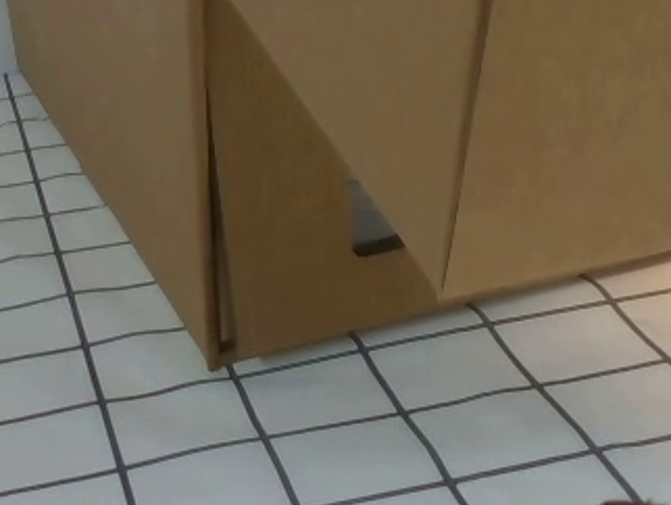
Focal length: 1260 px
**Question:** Give me the range from the camera to the point at (601, 26). Use metres. Answer in JSON.
**Answer:** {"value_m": 0.231}

**Question:** Tell me by how much the point at (574, 307) is farther from the camera than the point at (430, 184). Use metres. Answer in JSON.
**Answer:** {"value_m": 0.236}

**Question:** Quick check: how far is the point at (17, 84) from the point at (663, 142)? Use metres. Answer in JSON.
**Answer:** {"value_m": 0.522}

**Question:** Taking 0.31 m as the threshold, is the point at (236, 65) beyond it from the camera? Answer in JSON.
**Answer:** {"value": true}

**Question:** Find the depth of the point at (534, 38). Use metres. Answer in JSON.
**Answer:** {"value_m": 0.227}

**Question:** What's the camera depth reading for the point at (663, 142)? Use metres. Answer in JSON.
**Answer:** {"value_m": 0.253}

